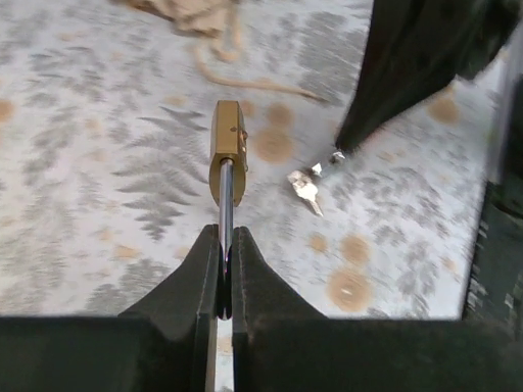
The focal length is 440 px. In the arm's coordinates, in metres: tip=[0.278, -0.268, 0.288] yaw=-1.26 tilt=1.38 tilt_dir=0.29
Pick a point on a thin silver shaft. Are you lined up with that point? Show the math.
Thin silver shaft: pixel (227, 206)
Going straight down, the gripper lands at: (227, 233)
Gap right in the image ≈ -0.001 m
Gap up in the image ≈ 0.003 m
Image right, in the arm's axes = (cos(yaw), sin(yaw)) = (cos(-1.26), sin(-1.26)) = (0.306, -0.952)
Image up, in the arm's axes = (-sin(yaw), cos(yaw)) = (0.952, 0.306)
Move = gap right · image right + gap up · image up = -0.001 · (0.306, -0.952) + 0.003 · (0.952, 0.306) = (0.003, 0.002) m
Target = tip + move = (0.278, -0.268) + (0.003, 0.002) = (0.281, -0.266) m
Distance to move = √(0.003² + 0.002²) = 0.004 m
Lined up (within 0.02 m)? 0.004 < 0.02, so yes
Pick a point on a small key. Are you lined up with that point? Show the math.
Small key: pixel (299, 179)
Going straight down, the gripper lands at: (227, 233)
Gap right in the image ≈ 0.094 m
Gap up in the image ≈ 0.164 m
Image right, in the arm's axes = (cos(yaw), sin(yaw)) = (cos(-1.26), sin(-1.26)) = (0.306, -0.952)
Image up, in the arm's axes = (-sin(yaw), cos(yaw)) = (0.952, 0.306)
Move = gap right · image right + gap up · image up = 0.094 · (0.306, -0.952) + 0.164 · (0.952, 0.306) = (0.185, -0.039) m
Target = tip + move = (0.278, -0.268) + (0.185, -0.039) = (0.463, -0.307) m
Distance to move = √(0.185² + (-0.039)²) = 0.189 m
Lined up (within 0.02 m)? 0.189 ≥ 0.02, so no
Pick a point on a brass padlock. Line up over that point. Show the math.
Brass padlock: pixel (227, 128)
Going straight down, the gripper lands at: (227, 233)
Gap right in the image ≈ -0.002 m
Gap up in the image ≈ 0.030 m
Image right, in the arm's axes = (cos(yaw), sin(yaw)) = (cos(-1.26), sin(-1.26)) = (0.306, -0.952)
Image up, in the arm's axes = (-sin(yaw), cos(yaw)) = (0.952, 0.306)
Move = gap right · image right + gap up · image up = -0.002 · (0.306, -0.952) + 0.030 · (0.952, 0.306) = (0.028, 0.011) m
Target = tip + move = (0.278, -0.268) + (0.028, 0.011) = (0.306, -0.257) m
Distance to move = √(0.028² + 0.011²) = 0.030 m
Already lined up (within 0.02 m)? 0.030 ≥ 0.02, so no
